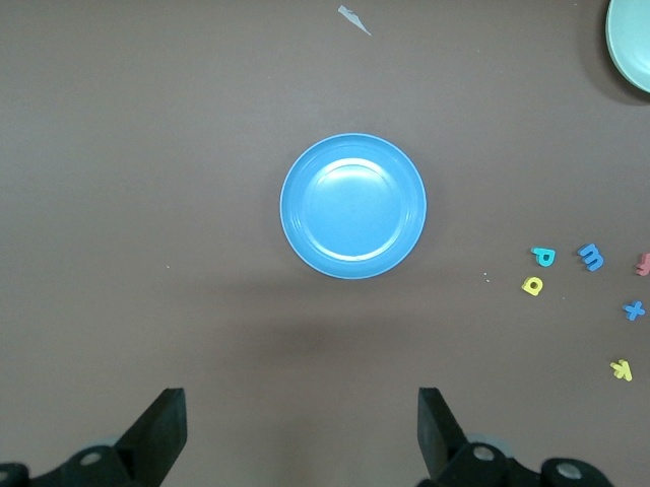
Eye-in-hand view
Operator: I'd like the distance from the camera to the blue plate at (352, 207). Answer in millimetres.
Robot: 551
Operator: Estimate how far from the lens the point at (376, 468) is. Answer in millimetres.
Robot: 619
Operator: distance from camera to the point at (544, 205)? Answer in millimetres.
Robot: 558
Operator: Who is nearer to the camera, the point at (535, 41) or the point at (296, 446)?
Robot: point at (535, 41)
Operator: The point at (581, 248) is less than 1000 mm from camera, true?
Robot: yes
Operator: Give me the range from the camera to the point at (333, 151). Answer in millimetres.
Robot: 536
